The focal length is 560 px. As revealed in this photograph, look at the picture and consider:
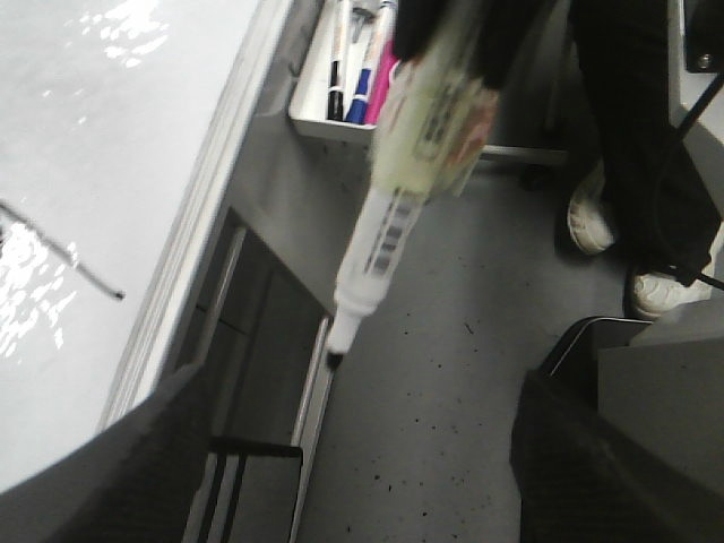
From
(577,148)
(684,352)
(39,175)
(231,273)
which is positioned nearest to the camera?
(39,175)

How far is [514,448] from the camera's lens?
11.3 cm

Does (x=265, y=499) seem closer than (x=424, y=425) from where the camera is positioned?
Yes

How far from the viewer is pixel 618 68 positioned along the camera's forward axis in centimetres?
78.6

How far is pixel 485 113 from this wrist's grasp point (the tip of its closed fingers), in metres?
0.074

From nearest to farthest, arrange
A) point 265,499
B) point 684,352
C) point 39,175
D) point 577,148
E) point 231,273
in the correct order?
point 39,175 → point 231,273 → point 265,499 → point 684,352 → point 577,148

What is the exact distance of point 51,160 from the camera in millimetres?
260

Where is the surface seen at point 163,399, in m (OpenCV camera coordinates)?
(-0.033, 0.025, 0.093)

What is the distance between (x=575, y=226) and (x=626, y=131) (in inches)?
8.25

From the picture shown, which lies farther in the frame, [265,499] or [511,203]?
[511,203]

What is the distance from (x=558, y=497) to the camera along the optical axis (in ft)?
0.306

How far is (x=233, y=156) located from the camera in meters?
0.314

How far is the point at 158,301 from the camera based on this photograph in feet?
0.919

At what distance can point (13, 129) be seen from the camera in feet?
0.827

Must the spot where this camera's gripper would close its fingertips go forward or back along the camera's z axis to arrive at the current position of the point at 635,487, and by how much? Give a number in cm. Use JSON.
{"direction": "back", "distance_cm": 4.2}

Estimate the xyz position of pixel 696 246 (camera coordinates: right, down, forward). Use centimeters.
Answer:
(53.9, -0.5, 91.1)

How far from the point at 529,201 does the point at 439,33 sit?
42.32 inches

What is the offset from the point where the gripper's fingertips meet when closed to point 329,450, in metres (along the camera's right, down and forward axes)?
(-0.061, 0.343, 0.928)

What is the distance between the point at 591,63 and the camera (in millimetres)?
829

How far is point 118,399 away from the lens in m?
0.264

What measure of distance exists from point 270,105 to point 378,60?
4.57 inches

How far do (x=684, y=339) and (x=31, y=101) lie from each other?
64.4cm

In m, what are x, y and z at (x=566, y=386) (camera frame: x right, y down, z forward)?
(0.317, 0.214, 0.874)

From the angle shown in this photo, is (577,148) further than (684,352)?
Yes

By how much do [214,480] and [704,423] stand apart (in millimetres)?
462

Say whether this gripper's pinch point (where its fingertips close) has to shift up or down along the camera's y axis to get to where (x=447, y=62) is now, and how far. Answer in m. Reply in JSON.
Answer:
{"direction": "up", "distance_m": 0.074}

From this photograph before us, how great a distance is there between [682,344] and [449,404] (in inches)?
19.50
